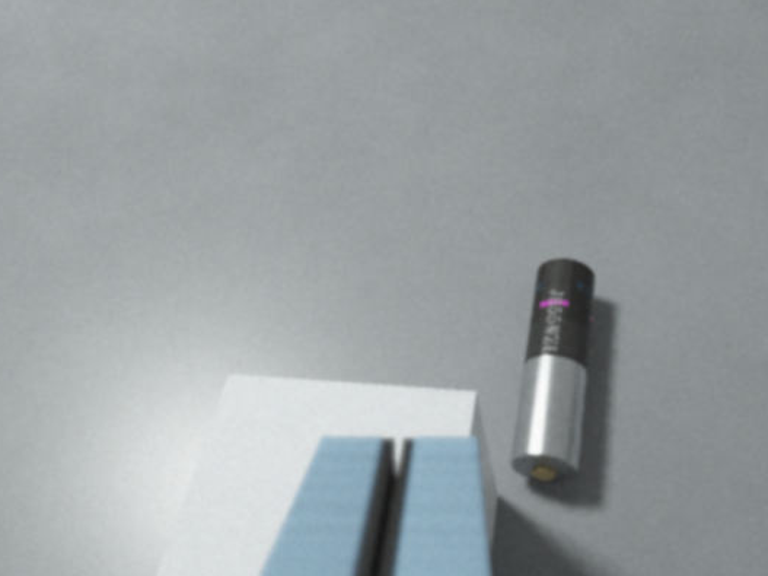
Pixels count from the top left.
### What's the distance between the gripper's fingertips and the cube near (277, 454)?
5.1 cm

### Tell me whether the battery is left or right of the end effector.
Right

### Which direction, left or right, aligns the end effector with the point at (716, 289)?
Right

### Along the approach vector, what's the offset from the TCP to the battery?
7.7 cm

